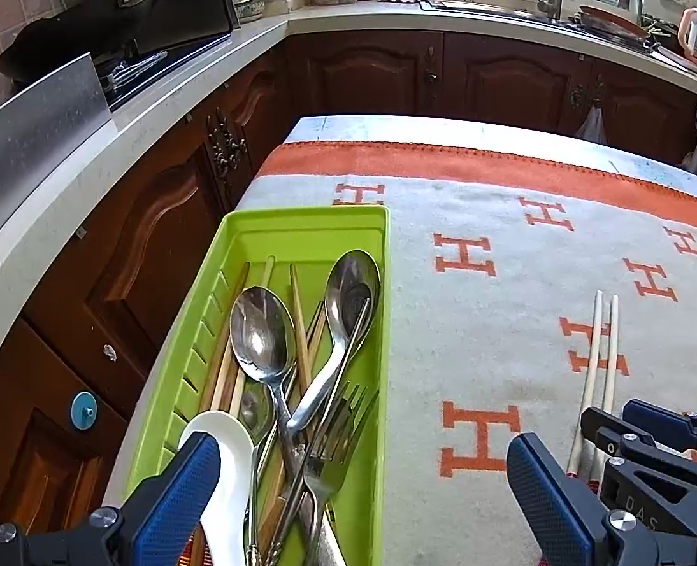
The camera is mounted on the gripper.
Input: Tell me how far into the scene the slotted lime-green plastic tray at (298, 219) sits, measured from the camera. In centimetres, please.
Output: 27.8 centimetres
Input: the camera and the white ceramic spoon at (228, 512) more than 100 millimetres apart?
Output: yes
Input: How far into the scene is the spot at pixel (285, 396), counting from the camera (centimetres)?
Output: 20.7 centimetres
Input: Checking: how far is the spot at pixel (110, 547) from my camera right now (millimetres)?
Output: 57 millimetres
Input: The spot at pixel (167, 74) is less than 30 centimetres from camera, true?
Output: no
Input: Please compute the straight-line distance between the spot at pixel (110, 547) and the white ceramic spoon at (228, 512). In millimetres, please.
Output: 117 millimetres
